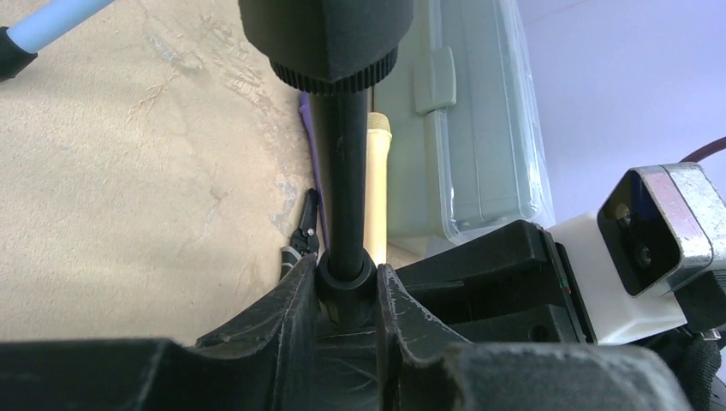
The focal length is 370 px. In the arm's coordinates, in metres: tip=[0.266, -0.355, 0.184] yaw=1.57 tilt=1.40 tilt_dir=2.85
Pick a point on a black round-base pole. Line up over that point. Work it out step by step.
Black round-base pole: pixel (339, 111)
Where the gripper would land: (119, 299)
Error right in the picture ≈ -0.068 m (measured parallel to the ground, though from here the point appears right of the landing spot)
Error up in the picture ≈ 0.016 m
Picture right, in the arm's axes = (cos(yaw), sin(yaw)) = (cos(1.57), sin(1.57)) = (0.001, 1.000)
Picture up, in the arm's axes = (-sin(yaw), cos(yaw)) = (-1.000, 0.001)
Move = error right * picture right + error up * picture up = -0.068 * (0.001, 1.000) + 0.016 * (-1.000, 0.001) = (-0.016, -0.068) m
Target = tip + move = (0.266, -0.355) + (-0.016, -0.068) = (0.250, -0.423) m
Length of the move = sqrt((-0.016)^2 + (-0.068)^2) = 0.070 m
Lined up before the move (within 0.02 m)? 0.070 >= 0.02, so no
